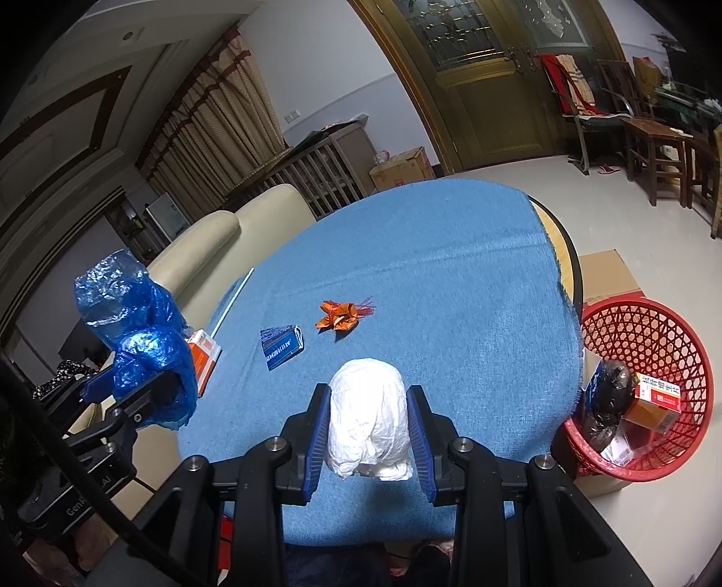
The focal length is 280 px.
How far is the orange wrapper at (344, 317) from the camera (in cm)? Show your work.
True size ≈ 4.0 cm
Edge pixels: (344, 303), (345, 331)
Size in pixels = √((345 - 344)² + (331 - 303)²) = 28 px
Depth = focal length · true size / size in pixels = 280 · 4.0 / 28 = 40.0 cm
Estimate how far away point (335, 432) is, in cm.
9.9
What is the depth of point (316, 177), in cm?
213.3
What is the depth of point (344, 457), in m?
0.093
